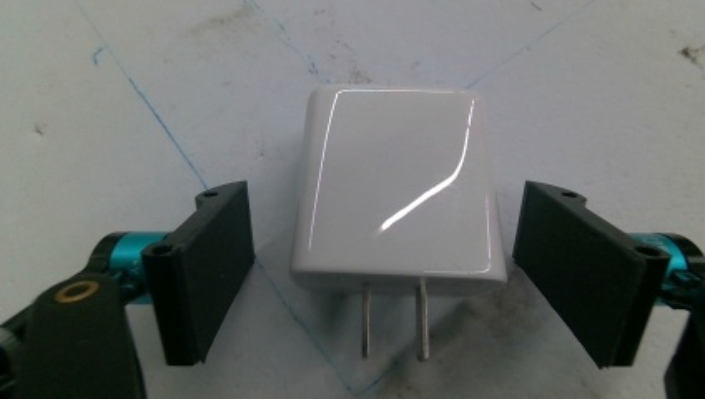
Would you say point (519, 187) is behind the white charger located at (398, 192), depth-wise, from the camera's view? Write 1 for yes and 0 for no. 1
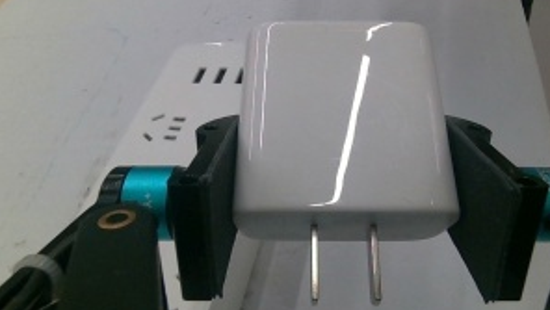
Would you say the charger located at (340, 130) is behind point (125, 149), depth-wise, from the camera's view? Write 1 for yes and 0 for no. 0
